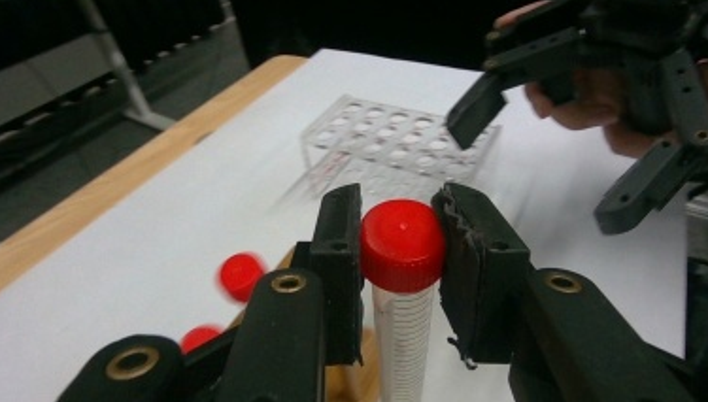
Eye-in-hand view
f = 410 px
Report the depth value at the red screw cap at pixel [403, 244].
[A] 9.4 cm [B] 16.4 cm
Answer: [A] 9.4 cm
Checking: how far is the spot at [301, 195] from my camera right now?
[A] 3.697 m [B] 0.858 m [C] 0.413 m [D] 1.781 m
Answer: [C] 0.413 m
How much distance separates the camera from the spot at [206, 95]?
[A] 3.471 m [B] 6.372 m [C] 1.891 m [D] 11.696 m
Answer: [C] 1.891 m
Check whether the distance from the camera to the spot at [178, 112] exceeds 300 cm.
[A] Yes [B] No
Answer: [B] No
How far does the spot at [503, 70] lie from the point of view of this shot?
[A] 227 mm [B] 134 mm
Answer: [A] 227 mm
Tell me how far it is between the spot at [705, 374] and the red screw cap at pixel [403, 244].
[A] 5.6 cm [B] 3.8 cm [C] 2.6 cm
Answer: [A] 5.6 cm
